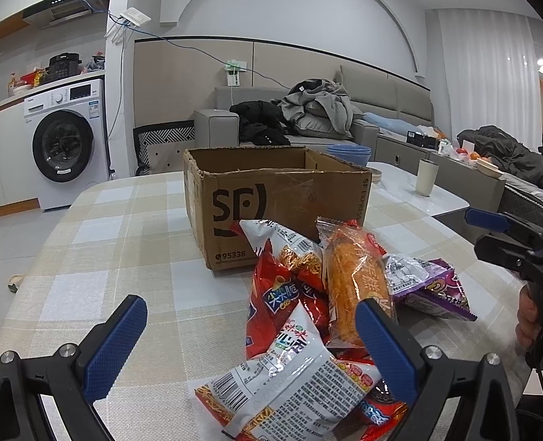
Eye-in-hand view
Q1. What's nearer the camera in this picture, the open cardboard box @ column 278, row 199 or the white-and-red noodle packet @ column 290, row 394?
A1. The white-and-red noodle packet is closer.

Q2. What's nearer the camera in this picture, the point at column 419, row 211 or the checked tablecloth @ column 116, row 256?
A2. The checked tablecloth @ column 116, row 256 is closer.

Q3. What's nearer the camera in this picture, the orange bread packet @ column 355, row 284 or the point at column 89, row 72?
A3. The orange bread packet @ column 355, row 284 is closer.

Q4. What's nearer the camera in this picture, the point at column 167, row 100 or the tall cup @ column 428, row 177?
A4. The tall cup @ column 428, row 177 is closer.

Q5. What's nearer the camera in this picture, the point at column 181, row 209 or the purple packet @ column 432, row 292?
A5. The purple packet @ column 432, row 292 is closer.

Q6. What's nearer the camera in this picture, the point at column 66, row 248 or the point at column 102, row 136?
A6. The point at column 66, row 248 is closer.

